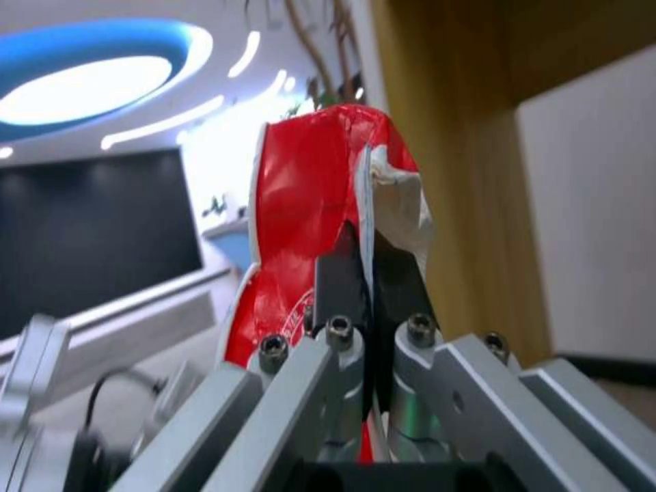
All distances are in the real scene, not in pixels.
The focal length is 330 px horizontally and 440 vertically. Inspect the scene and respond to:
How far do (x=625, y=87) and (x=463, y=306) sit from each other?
0.639 m

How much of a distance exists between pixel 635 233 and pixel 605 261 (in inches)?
2.93

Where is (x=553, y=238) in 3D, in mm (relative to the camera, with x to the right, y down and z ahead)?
(592, -12, 867)

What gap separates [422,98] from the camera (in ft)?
1.338

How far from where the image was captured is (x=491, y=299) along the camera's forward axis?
18.79 inches

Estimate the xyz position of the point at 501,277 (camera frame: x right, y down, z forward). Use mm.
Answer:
(264, 38, 505)

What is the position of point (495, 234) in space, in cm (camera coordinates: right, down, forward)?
(25.4, -1.3, 50.3)

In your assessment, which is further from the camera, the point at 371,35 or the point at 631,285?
the point at 631,285

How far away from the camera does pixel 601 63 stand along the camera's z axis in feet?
1.722

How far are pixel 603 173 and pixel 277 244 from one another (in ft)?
2.999

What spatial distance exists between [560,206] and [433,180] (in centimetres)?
64.3

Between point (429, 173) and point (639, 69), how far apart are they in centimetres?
64.5

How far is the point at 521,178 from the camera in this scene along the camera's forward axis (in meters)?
0.594

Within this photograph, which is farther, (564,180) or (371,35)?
(564,180)

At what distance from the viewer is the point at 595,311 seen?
2.700 feet

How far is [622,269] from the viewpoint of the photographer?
0.770 meters

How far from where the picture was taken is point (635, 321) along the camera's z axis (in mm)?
769

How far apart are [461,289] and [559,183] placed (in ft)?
2.003

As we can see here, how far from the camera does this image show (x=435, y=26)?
1.425ft

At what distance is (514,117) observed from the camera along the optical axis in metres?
0.591

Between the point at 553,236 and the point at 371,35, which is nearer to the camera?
the point at 371,35
